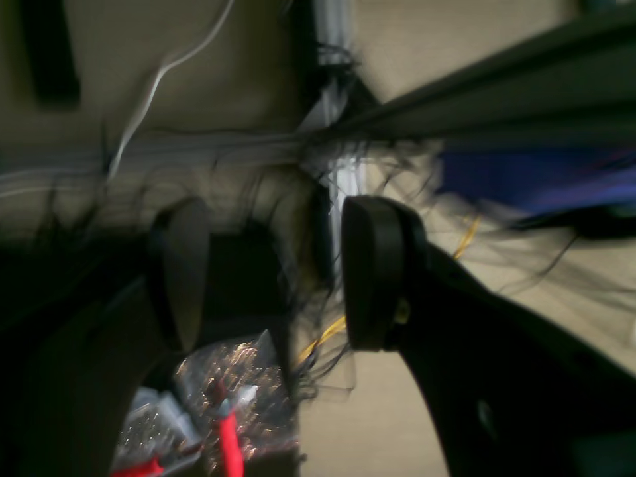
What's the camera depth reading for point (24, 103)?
0.297 meters
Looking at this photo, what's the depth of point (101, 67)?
0.300 meters
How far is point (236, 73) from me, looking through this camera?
0.313 meters
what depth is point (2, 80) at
0.287 meters
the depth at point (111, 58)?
0.300 meters
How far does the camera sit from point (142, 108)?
0.312 meters
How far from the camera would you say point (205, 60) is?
0.309 meters
